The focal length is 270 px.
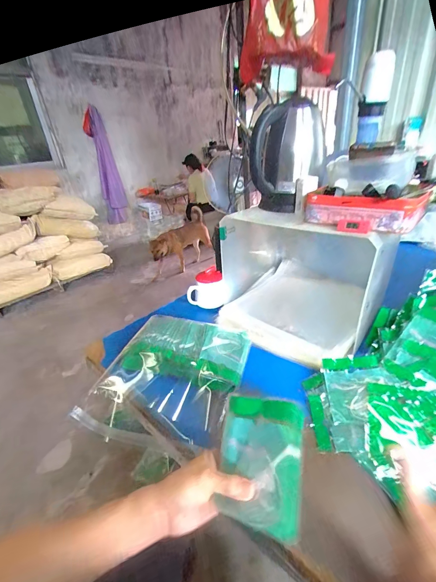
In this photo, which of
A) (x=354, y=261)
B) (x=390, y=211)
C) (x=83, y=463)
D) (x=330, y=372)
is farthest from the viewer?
(x=83, y=463)

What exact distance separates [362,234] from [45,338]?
2.13 m

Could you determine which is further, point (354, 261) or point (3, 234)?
point (3, 234)

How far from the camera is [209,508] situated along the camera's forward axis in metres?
0.36

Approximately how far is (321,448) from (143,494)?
28.0 centimetres

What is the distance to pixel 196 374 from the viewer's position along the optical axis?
55.7cm

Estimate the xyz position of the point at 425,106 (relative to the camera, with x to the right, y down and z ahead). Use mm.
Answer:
(777, -692, 1029)

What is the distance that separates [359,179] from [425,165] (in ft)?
2.30

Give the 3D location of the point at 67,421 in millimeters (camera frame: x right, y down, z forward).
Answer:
(-704, 612, 1287)

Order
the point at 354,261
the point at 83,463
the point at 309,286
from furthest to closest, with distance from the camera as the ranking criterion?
the point at 83,463 → the point at 309,286 → the point at 354,261

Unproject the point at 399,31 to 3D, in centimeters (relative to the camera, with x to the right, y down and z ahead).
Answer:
(64.7, -92.3, 97.8)

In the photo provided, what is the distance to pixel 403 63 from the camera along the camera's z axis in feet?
3.33

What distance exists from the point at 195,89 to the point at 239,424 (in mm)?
2763

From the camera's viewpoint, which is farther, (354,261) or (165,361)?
(354,261)

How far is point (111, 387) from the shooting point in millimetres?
567

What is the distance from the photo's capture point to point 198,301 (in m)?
0.81

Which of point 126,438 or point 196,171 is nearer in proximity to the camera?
point 126,438

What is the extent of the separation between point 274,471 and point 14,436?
1521mm

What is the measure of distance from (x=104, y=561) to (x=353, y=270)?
2.639 feet

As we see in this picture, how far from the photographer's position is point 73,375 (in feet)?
5.75

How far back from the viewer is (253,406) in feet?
1.23

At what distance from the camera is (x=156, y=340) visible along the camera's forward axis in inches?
24.83

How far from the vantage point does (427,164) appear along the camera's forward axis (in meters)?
1.01
